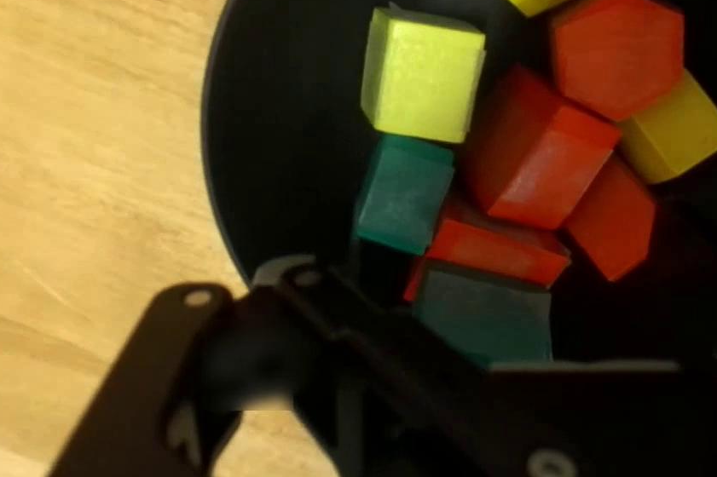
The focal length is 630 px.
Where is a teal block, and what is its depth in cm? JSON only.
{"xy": [404, 196], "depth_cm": 19.0}
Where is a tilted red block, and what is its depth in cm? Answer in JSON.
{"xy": [540, 159], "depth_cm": 18.4}
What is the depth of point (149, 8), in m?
0.21
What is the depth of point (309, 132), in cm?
20.1
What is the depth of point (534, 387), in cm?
8.9
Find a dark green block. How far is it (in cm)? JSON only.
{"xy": [483, 315], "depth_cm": 18.3}
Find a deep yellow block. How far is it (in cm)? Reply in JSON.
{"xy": [674, 129], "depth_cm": 19.2}
